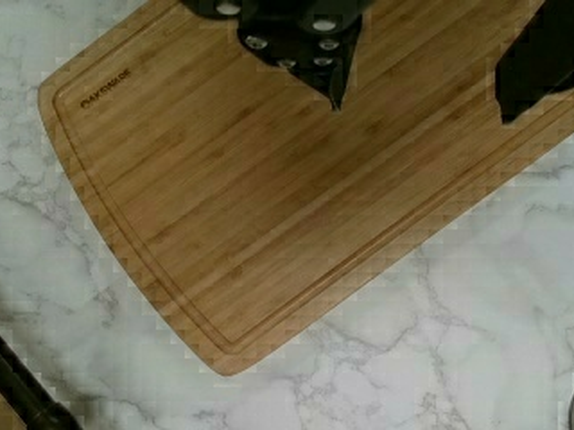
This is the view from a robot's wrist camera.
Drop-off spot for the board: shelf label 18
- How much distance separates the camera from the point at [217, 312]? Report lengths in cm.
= 43.4
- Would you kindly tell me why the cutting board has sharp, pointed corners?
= Its visible corners are actually rounded.
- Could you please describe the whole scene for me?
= A wooden cutting board with rounded corners and a groove near its edge lies on a white and grey marble-patterned surface. Black gripper parts reach in from the top and right, and a dark object is partly visible at the lower left.
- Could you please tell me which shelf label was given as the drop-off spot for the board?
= The drop-off spot is shelf label 18.
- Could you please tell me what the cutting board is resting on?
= A marble-patterned surface.
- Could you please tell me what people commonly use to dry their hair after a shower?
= A towel or a hairdryer.
